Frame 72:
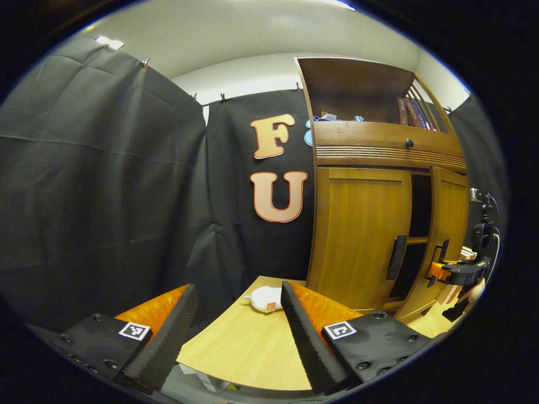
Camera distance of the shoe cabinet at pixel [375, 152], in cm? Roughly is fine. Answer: approximately 41cm
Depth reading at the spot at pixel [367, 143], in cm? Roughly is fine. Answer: approximately 42cm
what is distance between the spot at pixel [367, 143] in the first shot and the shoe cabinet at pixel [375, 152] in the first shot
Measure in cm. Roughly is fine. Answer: approximately 3cm
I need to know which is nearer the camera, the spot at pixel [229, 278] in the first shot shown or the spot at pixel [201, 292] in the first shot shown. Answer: the spot at pixel [201, 292] in the first shot shown
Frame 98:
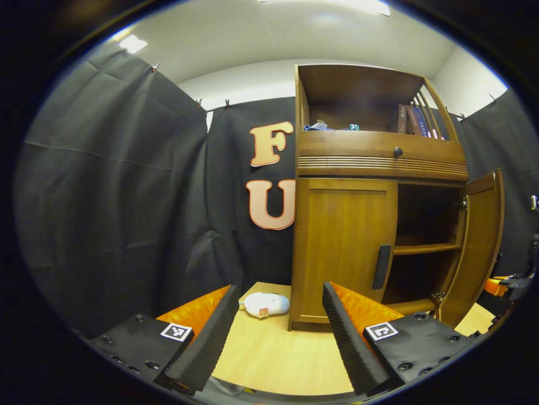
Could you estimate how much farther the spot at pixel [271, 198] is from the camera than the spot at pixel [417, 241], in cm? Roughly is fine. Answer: approximately 58cm
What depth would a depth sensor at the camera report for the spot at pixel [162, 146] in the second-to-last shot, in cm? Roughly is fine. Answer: approximately 74cm
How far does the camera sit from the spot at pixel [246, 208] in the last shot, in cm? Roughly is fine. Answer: approximately 112cm
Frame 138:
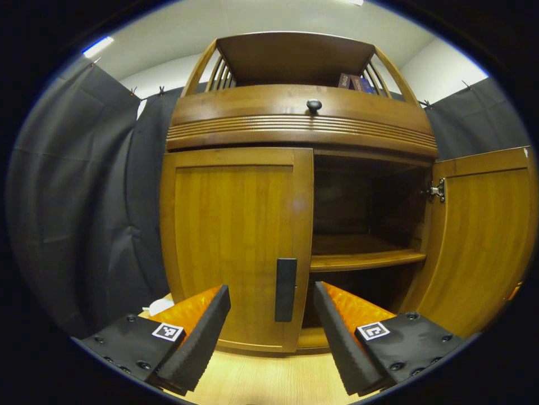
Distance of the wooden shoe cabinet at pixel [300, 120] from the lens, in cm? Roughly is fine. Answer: approximately 27cm
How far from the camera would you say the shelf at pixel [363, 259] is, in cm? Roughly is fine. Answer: approximately 30cm
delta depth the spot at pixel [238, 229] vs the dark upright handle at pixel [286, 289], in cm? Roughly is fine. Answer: approximately 4cm
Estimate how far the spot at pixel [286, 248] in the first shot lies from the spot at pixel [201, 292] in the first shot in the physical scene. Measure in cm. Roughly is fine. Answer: approximately 61cm
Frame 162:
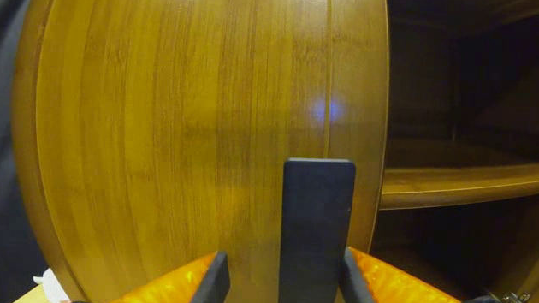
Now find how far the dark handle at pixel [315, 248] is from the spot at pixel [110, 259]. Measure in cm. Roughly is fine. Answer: approximately 16cm
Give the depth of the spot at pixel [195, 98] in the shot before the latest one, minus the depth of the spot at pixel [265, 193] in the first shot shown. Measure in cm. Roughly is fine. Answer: -75cm
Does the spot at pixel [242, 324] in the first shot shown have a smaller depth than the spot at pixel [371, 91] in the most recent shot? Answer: no
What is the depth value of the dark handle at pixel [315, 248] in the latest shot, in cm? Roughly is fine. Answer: approximately 12cm
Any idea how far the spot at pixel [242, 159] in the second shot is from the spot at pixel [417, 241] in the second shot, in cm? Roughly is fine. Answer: approximately 107cm
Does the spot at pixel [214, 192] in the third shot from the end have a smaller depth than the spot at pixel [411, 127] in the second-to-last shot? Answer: no
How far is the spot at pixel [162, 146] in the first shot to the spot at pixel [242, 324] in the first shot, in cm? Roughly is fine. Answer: approximately 97cm
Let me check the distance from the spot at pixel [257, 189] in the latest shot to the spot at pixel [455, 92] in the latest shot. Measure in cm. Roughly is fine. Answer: approximately 50cm
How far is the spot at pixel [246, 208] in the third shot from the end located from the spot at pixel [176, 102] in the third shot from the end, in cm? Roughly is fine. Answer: approximately 90cm
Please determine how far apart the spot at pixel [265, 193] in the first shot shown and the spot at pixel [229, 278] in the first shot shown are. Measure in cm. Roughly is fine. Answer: approximately 69cm
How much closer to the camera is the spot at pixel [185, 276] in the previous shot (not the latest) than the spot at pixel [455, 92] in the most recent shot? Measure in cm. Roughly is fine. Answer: 15cm
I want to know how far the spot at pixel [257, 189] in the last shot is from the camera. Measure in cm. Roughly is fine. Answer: approximately 15cm
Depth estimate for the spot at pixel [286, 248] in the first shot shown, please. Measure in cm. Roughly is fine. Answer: approximately 103cm
